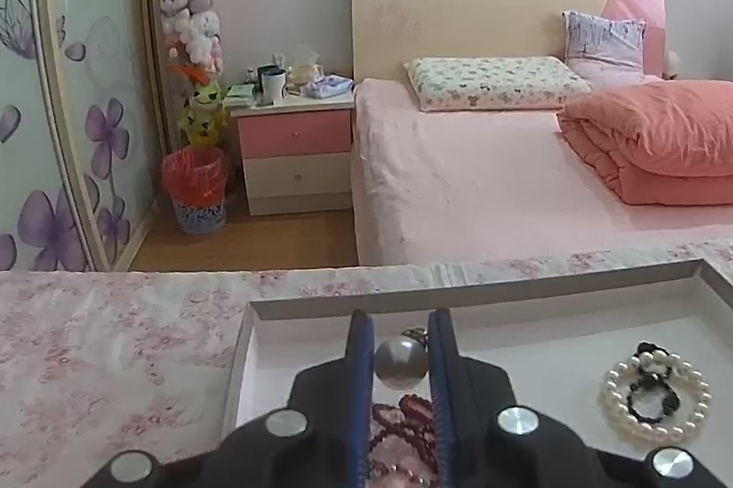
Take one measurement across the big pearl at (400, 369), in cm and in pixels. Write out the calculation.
Physical size ~ 1.4 cm
Opposite edges: (400, 335), (400, 389)
Apparent size = 389 - 335 = 54 px
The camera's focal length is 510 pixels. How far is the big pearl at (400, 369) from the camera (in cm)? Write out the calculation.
Depth = focal length * physical size / apparent size = 510 * 1.4 / 54 = 13.2 cm
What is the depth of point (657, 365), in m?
0.274
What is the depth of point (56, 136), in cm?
124.3
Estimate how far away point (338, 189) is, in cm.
200.7
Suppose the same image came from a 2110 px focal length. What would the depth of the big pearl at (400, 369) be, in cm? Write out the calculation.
Depth = focal length * physical size / apparent size = 2110 * 1.4 / 54 = 54.7 cm
